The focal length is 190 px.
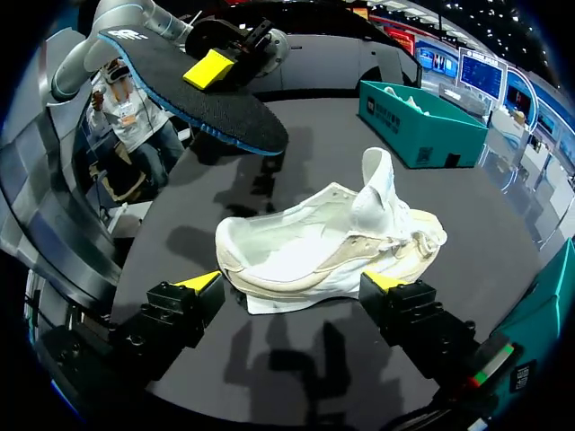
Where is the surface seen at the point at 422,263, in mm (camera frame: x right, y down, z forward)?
(159, 69, 184)

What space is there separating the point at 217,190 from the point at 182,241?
13.3 cm

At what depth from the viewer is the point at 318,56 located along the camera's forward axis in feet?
6.004

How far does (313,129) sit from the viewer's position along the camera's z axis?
545mm

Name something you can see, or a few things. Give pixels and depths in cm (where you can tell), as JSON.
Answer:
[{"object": "shoe", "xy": [328, 243]}, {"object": "raised insole", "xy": [193, 90], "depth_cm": 10.2}]

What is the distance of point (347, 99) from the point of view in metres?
0.810

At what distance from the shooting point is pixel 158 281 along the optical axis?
233 mm

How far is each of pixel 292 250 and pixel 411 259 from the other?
0.453ft

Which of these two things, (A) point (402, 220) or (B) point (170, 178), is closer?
(A) point (402, 220)

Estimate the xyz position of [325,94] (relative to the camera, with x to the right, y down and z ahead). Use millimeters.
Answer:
(456, -1490, 2203)

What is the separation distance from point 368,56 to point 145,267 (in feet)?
9.600

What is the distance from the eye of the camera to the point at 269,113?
0.483 ft

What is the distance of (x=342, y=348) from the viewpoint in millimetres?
166

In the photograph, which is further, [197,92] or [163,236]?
[163,236]

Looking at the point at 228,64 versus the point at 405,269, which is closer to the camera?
the point at 228,64

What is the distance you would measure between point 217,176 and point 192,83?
32.6cm

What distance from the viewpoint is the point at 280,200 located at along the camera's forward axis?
34.1 cm

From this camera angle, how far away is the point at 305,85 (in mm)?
2112
